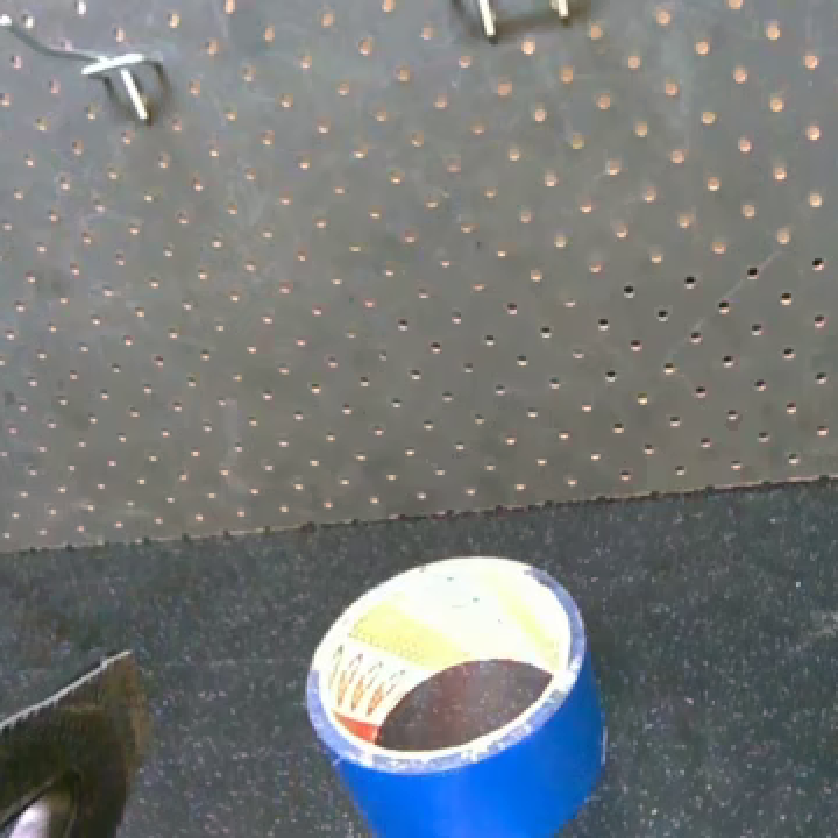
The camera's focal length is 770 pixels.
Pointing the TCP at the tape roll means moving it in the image down.
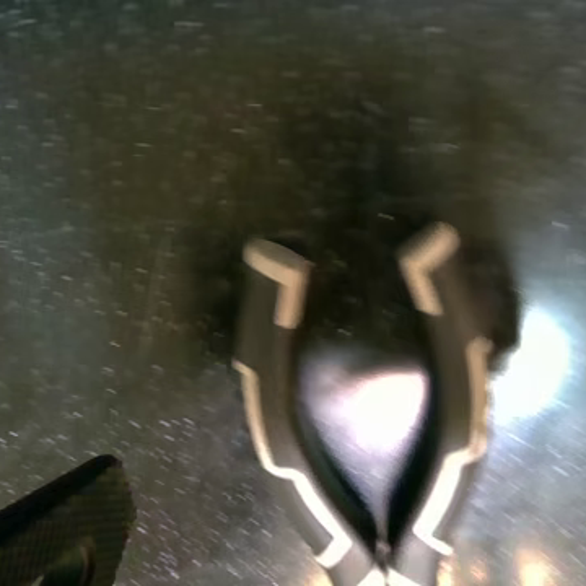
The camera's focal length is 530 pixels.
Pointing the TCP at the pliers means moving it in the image down.
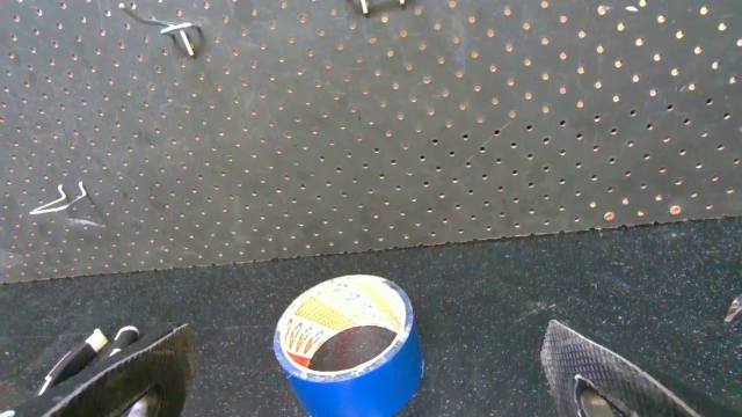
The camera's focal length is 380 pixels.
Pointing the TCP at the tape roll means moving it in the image down.
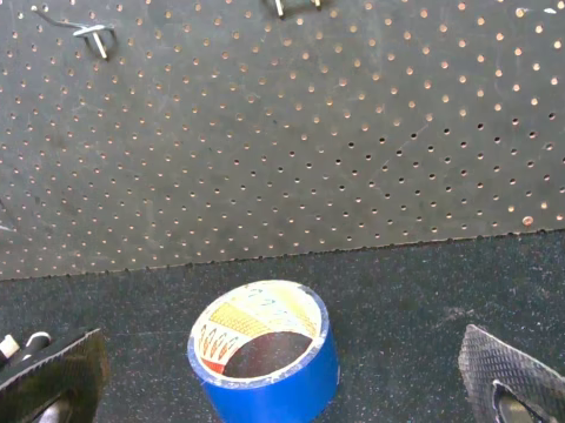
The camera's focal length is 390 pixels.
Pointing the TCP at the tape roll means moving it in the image down.
